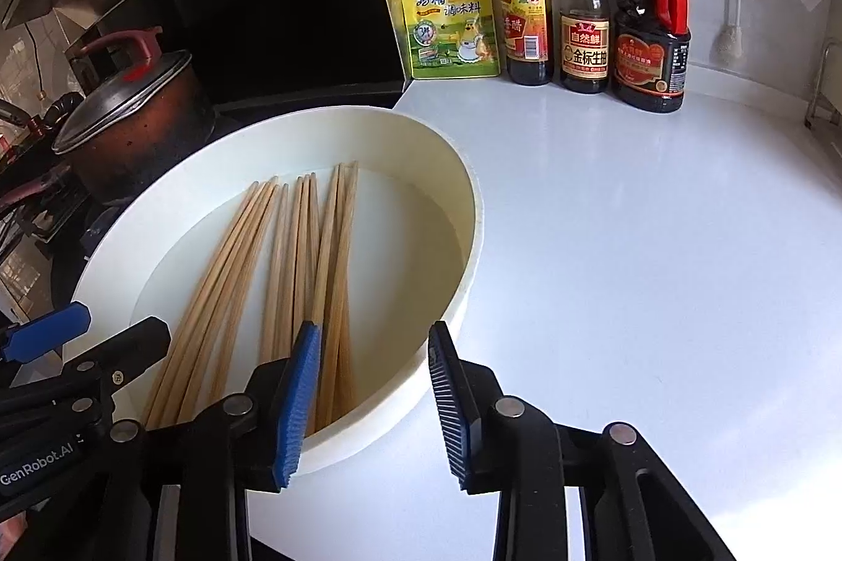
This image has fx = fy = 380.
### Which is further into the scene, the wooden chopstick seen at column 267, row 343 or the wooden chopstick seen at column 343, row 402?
The wooden chopstick seen at column 267, row 343

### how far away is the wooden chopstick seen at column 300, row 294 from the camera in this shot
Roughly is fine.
Roughly 24 centimeters

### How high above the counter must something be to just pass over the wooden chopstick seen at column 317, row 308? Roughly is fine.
Roughly 3 centimeters

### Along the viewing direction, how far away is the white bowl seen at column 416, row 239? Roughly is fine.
Roughly 25 centimeters

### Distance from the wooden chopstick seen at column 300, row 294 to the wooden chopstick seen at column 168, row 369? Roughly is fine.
Roughly 11 centimeters

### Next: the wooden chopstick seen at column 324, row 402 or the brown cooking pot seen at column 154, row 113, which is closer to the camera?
The wooden chopstick

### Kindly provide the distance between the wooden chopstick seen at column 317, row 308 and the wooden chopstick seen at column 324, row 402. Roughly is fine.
Roughly 6 centimeters

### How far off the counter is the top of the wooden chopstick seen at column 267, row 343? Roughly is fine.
Roughly 3 centimeters

